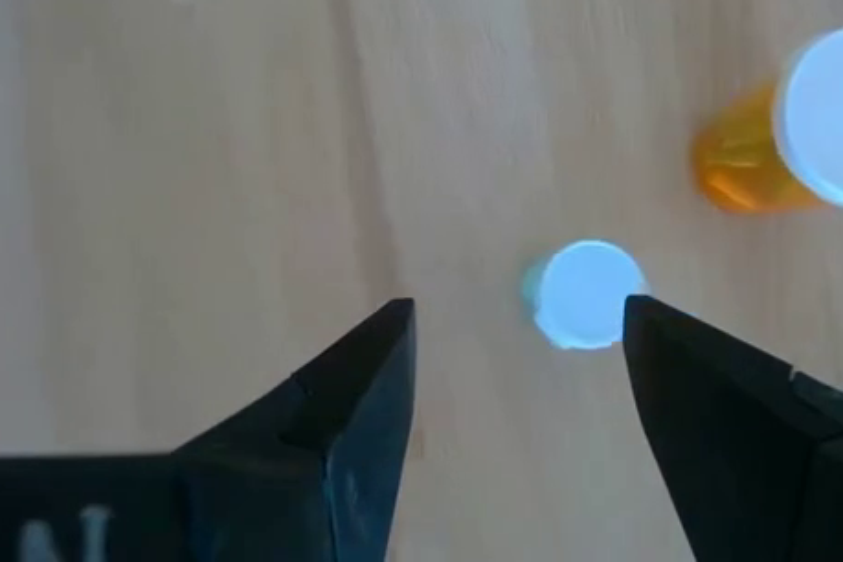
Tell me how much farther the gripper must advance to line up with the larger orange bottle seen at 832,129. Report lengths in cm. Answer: 4 cm
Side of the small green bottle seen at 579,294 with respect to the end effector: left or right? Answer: right
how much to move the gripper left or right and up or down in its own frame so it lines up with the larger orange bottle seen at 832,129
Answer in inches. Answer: right 3 in / up 1 in
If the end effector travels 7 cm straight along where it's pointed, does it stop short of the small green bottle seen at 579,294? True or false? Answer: false
